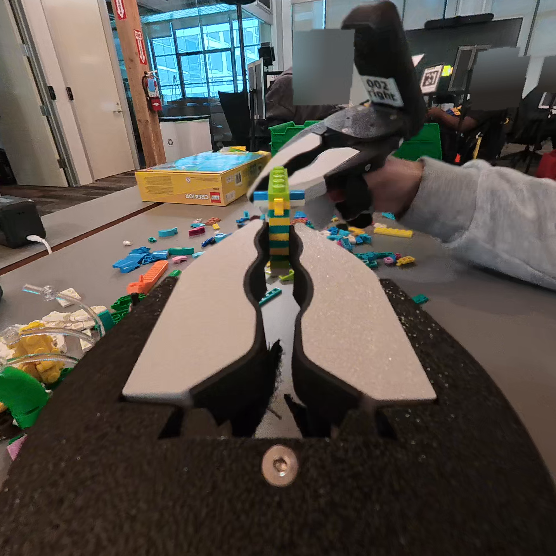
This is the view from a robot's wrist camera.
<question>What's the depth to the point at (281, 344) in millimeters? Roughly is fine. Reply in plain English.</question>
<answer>The point at (281, 344) appears at a camera distance of 243 mm.</answer>
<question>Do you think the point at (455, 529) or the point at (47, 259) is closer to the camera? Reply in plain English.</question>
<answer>Of the point at (455, 529) and the point at (47, 259), the one in front from the camera's view is the point at (455, 529).</answer>
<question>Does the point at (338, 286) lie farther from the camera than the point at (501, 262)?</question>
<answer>no</answer>
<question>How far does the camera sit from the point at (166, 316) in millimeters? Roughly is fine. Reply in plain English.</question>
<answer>Relative to the camera, the point at (166, 316) sits at a depth of 83 mm.</answer>
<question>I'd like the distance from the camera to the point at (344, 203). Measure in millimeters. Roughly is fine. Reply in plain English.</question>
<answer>The point at (344, 203) lies at roughly 267 mm from the camera.</answer>
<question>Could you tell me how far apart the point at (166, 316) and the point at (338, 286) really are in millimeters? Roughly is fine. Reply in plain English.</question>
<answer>The real-world distance between the point at (166, 316) and the point at (338, 286) is approximately 48 mm.</answer>
